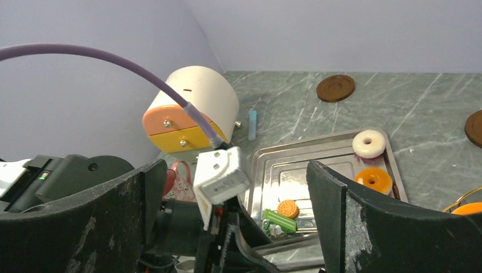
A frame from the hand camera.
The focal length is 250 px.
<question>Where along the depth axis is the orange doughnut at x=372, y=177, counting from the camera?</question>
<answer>0.498 meters</answer>
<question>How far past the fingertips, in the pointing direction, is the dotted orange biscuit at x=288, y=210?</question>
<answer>0.147 meters</answer>
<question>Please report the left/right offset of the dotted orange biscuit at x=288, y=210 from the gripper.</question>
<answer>0.102 meters right</answer>
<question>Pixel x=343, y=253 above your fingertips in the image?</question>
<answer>no</answer>
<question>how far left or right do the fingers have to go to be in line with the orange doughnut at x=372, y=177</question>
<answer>0.263 meters right</answer>
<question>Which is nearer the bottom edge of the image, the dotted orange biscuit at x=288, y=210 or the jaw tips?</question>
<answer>the dotted orange biscuit at x=288, y=210</answer>
